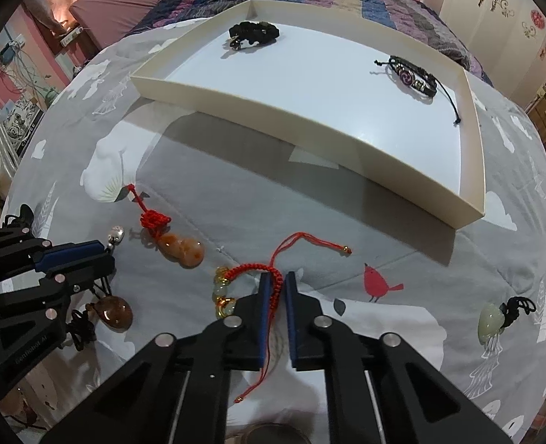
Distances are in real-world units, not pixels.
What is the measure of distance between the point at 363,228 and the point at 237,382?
0.126 m

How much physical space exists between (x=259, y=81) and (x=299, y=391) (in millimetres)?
249

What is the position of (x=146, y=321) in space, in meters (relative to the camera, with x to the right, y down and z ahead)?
(-0.085, 0.067, 0.122)

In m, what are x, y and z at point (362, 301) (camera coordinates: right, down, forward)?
(0.054, 0.048, 0.122)

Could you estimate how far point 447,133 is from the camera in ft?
0.521

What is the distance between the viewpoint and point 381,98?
17.2 centimetres

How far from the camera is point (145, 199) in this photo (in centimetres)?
14.9

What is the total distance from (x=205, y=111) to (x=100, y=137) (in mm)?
131

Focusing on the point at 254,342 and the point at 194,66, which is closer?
the point at 254,342

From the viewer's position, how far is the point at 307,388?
10.6 centimetres

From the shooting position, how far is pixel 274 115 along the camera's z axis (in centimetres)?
13.5

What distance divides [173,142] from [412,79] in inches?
9.57

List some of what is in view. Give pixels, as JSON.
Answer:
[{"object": "red bracelet", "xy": [276, 283]}]

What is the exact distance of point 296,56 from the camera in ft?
0.642

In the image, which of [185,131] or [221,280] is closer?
[221,280]

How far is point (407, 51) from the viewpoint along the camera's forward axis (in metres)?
0.188

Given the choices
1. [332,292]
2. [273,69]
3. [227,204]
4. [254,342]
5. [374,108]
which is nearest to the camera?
[254,342]

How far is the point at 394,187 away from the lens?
0.137 metres
